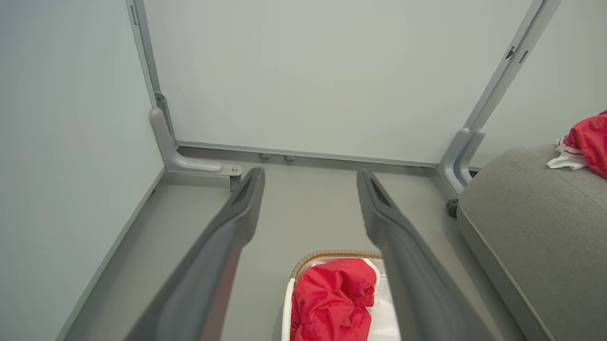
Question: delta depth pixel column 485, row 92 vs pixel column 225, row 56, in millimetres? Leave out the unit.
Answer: 104

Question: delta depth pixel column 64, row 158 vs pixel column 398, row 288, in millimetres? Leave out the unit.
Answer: 254

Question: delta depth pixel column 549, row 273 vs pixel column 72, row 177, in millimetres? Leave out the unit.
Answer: 63

